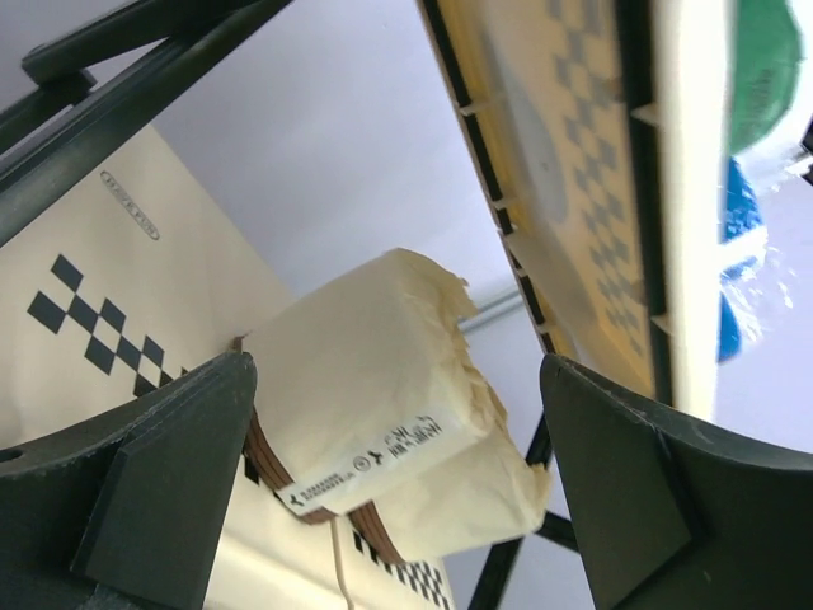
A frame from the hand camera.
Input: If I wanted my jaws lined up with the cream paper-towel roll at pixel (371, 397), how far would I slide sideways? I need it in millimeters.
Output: 14 to the left
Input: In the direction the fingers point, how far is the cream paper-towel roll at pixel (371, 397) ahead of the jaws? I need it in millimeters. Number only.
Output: 39
